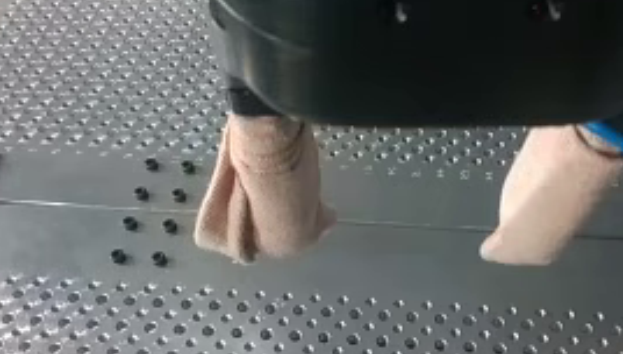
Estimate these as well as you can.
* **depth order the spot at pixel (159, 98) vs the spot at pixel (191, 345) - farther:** the spot at pixel (159, 98)
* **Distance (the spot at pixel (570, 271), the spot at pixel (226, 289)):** 25 centimetres
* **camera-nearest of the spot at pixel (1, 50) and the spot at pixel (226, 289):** the spot at pixel (226, 289)
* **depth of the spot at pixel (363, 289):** 50 centimetres
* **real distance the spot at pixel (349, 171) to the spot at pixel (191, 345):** 19 centimetres
